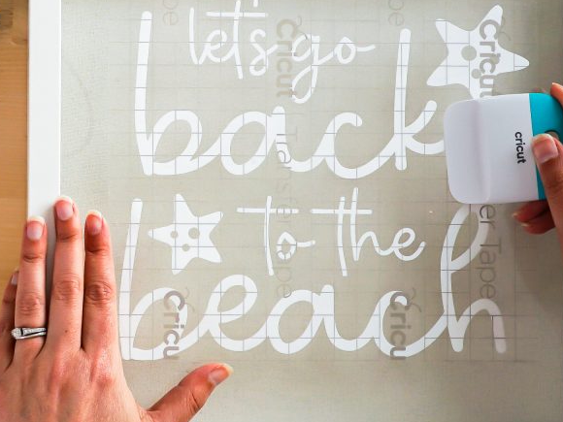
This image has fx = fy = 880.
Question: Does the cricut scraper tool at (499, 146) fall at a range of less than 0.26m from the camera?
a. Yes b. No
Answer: b. No

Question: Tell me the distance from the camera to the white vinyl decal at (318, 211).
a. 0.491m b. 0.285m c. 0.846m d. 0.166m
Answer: a. 0.491m

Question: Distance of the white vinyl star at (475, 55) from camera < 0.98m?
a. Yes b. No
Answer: a. Yes

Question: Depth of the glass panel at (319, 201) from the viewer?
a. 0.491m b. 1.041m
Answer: a. 0.491m

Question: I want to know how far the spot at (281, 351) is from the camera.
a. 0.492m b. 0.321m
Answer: a. 0.492m

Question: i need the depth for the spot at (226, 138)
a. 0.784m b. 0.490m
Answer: b. 0.490m

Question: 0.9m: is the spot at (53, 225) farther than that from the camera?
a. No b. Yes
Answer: a. No

